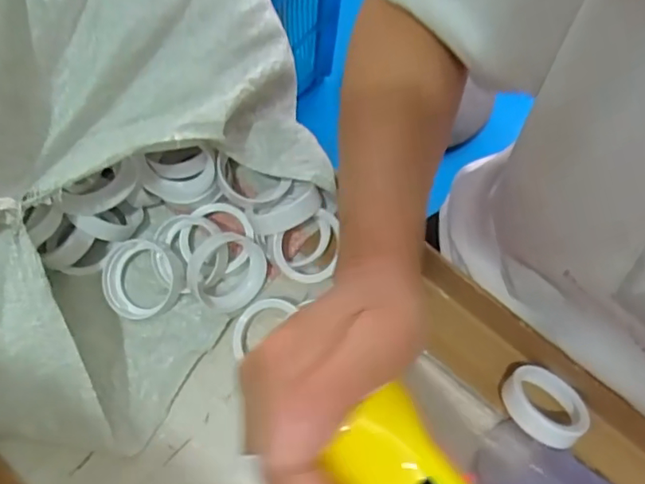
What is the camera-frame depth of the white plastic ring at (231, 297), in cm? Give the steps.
Edges: (186, 272), (267, 272)
Physical size across the line of sight ≈ 5.5 cm
Apparent size = 267 - 186 = 81 px
Focal length ≈ 550 px
Distance from the camera = focal length · physical size / apparent size = 550 · 5.5 / 81 = 37.3 cm
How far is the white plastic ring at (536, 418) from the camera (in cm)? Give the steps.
Edges: (508, 376), (580, 437)
Physical size across the line of sight ≈ 6.1 cm
Apparent size = √((580 - 508)² + (437 - 376)²) = 94 px
Distance from the camera = focal length · physical size / apparent size = 550 · 6.1 / 94 = 35.7 cm
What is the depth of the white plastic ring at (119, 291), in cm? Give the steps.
Edges: (101, 277), (184, 277)
Physical size across the line of sight ≈ 5.8 cm
Apparent size = 184 - 101 = 83 px
Distance from the camera = focal length · physical size / apparent size = 550 · 5.8 / 83 = 38.4 cm
